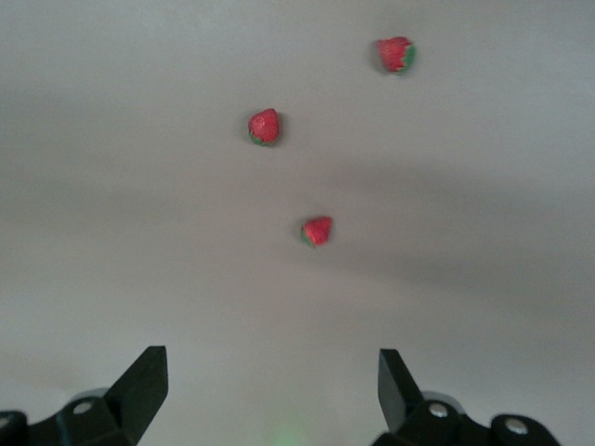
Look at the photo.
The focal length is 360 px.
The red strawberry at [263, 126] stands 27 millimetres high.
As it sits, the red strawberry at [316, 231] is 24 millimetres tall.
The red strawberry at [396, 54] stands 22 millimetres high.
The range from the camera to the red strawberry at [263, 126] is 353 millimetres.
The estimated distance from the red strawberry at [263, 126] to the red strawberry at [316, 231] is 127 millimetres.
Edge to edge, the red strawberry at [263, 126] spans 29 millimetres.
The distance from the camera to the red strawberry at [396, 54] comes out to 327 millimetres.
